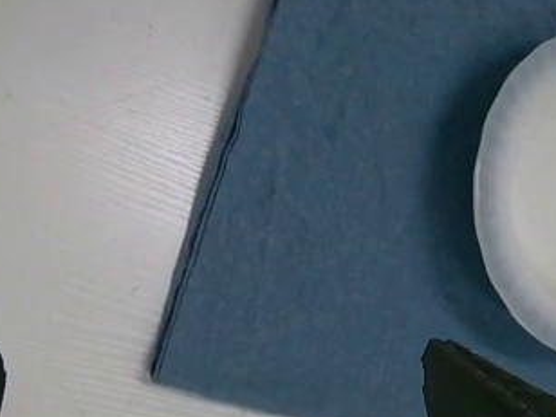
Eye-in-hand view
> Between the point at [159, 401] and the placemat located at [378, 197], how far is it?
175 millimetres.
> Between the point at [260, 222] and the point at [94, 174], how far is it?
94 millimetres.
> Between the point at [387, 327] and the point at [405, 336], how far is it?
14 millimetres.
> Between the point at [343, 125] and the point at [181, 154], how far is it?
99 millimetres.
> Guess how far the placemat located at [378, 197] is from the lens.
428 millimetres.
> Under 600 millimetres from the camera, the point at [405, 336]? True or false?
True.
